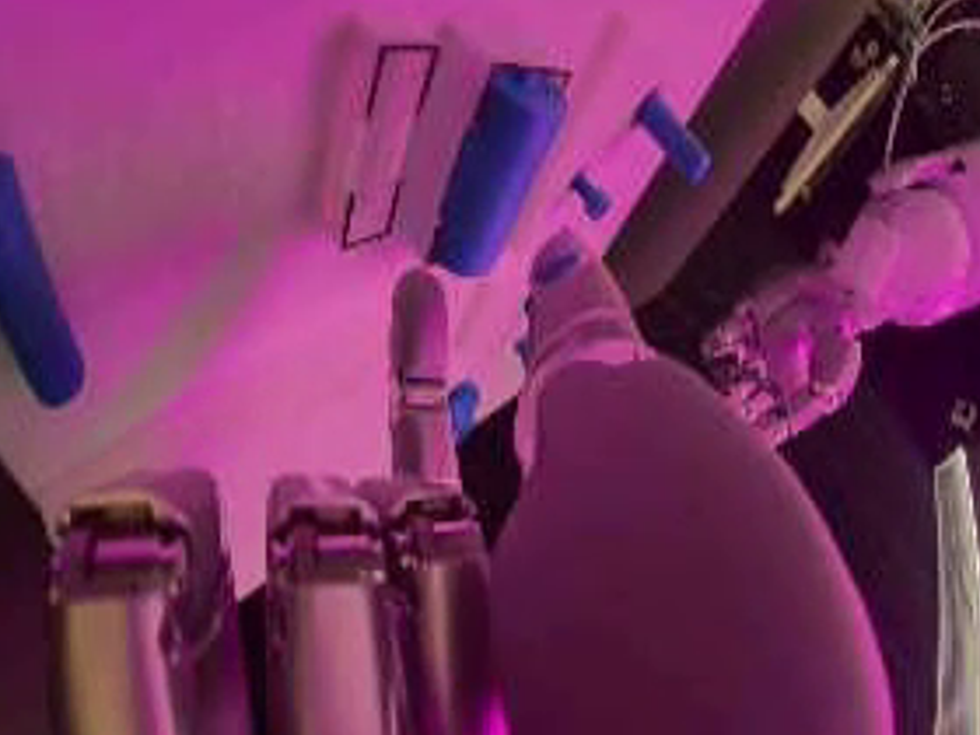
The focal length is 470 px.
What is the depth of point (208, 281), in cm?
12.0
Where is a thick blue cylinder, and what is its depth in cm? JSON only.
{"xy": [519, 113], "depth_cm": 12.5}
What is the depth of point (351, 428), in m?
0.266
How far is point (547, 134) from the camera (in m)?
0.134
